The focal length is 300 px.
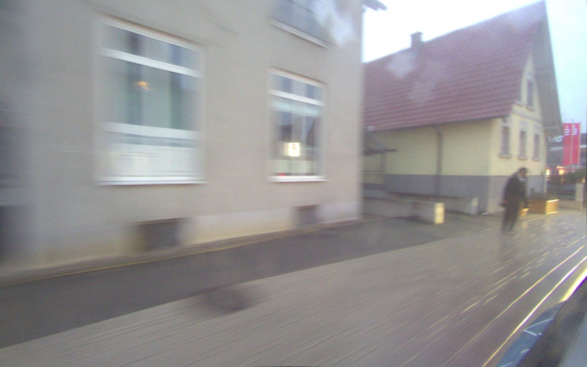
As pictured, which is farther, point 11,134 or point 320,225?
point 320,225

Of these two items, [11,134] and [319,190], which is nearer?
[11,134]

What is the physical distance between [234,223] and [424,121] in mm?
11057

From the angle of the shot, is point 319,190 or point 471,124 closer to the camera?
point 319,190

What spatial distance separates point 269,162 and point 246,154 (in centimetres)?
60

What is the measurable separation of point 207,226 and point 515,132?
14024mm

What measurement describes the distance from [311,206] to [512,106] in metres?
9.08

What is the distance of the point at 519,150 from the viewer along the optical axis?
13.7m

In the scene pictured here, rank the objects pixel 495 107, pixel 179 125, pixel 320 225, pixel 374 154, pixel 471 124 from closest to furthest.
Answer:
pixel 179 125
pixel 320 225
pixel 495 107
pixel 471 124
pixel 374 154

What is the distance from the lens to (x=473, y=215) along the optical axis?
35.4 feet

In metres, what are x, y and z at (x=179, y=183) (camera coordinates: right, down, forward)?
(-1.96, 0.06, 5.39)

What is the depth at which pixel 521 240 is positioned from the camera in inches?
280

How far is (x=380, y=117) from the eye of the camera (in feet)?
54.4

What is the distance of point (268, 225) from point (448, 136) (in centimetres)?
1028

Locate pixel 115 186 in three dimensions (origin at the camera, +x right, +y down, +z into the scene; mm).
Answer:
(-2704, 90, 4710)

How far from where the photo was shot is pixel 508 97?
11.8 metres

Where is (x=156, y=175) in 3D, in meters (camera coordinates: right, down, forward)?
(-2.29, -0.07, 5.21)

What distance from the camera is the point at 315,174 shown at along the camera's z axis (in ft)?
25.8

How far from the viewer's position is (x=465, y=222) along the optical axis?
29.9 ft

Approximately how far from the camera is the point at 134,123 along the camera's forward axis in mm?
5039

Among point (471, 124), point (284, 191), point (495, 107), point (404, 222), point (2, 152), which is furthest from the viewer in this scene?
point (471, 124)

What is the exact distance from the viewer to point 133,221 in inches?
194

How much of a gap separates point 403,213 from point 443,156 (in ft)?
16.8
